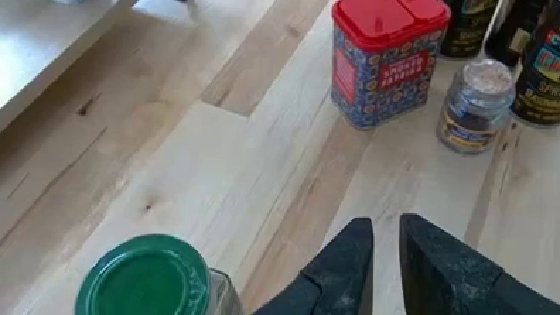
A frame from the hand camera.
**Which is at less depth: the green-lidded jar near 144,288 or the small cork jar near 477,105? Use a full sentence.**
Of the green-lidded jar near 144,288 and the small cork jar near 477,105, the shallower in depth is the green-lidded jar.

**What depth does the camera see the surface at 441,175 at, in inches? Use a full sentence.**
In camera coordinates, the surface at 441,175 has a depth of 12 inches.

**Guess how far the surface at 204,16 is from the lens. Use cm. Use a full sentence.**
In camera coordinates, the surface at 204,16 has a depth of 41 centimeters.

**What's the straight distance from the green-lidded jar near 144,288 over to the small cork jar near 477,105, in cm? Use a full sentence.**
The small cork jar near 477,105 lies at a distance from the green-lidded jar near 144,288 of about 21 centimeters.

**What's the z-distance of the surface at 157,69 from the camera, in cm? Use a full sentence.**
Along the camera's viewing axis, the surface at 157,69 is 37 centimeters out.

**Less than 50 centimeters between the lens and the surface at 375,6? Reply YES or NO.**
YES.

